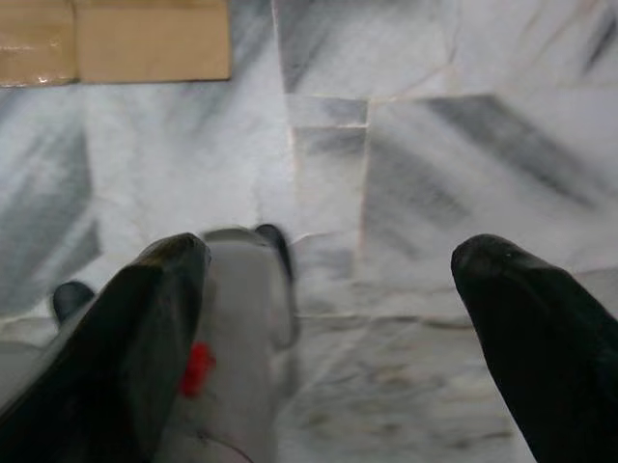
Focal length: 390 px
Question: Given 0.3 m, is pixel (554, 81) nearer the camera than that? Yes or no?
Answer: no

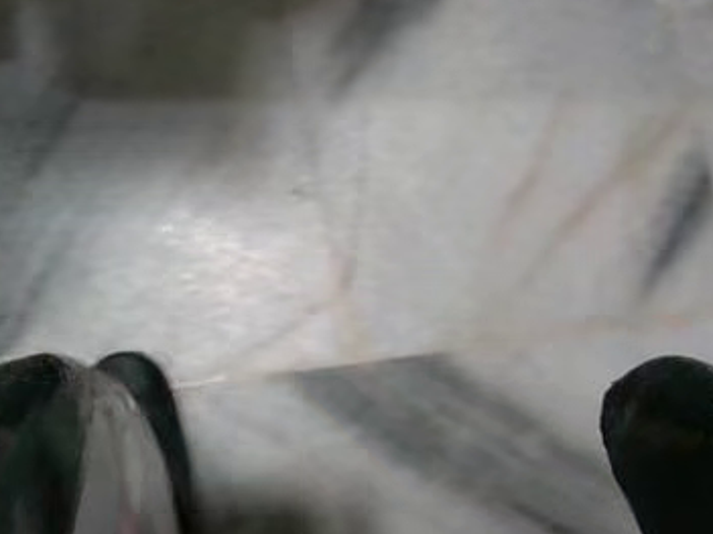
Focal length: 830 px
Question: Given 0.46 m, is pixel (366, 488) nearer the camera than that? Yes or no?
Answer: no

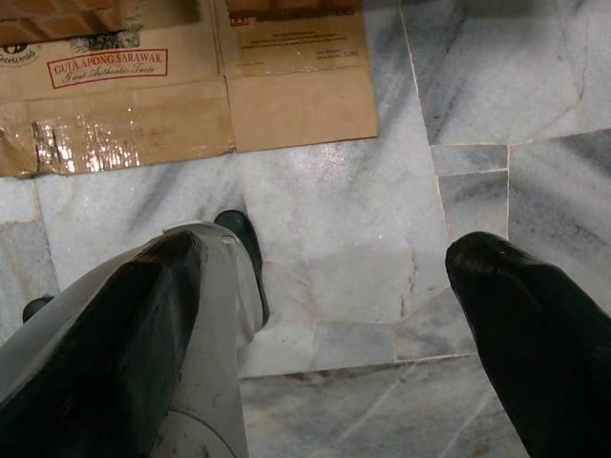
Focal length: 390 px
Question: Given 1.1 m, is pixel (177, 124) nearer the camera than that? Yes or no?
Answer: yes

